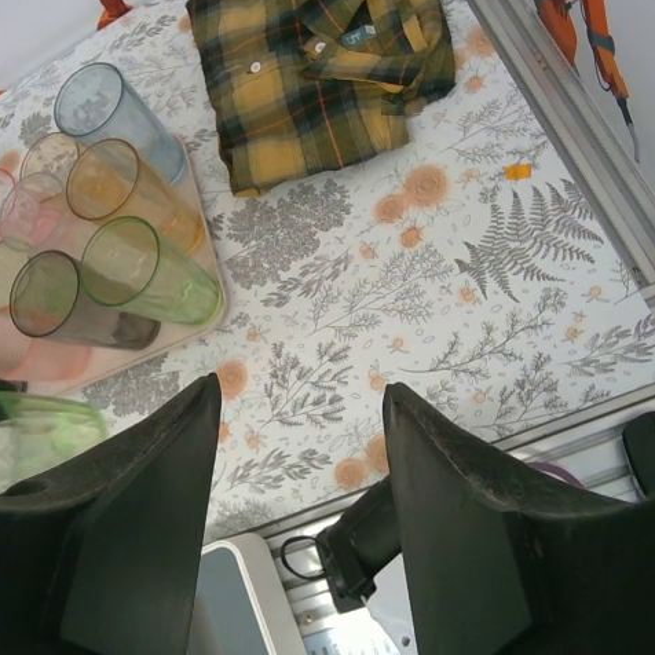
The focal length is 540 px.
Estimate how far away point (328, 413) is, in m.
0.52
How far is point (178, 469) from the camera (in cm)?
10.2
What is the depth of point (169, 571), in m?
0.10
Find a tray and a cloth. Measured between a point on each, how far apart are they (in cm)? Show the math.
Tray: at (106, 362), depth ≈ 62.1 cm
Cloth: at (318, 77), depth ≈ 57.9 cm
Difference across the image ≈ 39.3 cm
Depth difference = 62.1 - 57.9 = 4.2 cm
Total distance = √(difference across the image² + depth difference²) = √(39.3² + 4.2²) = 39.5 cm
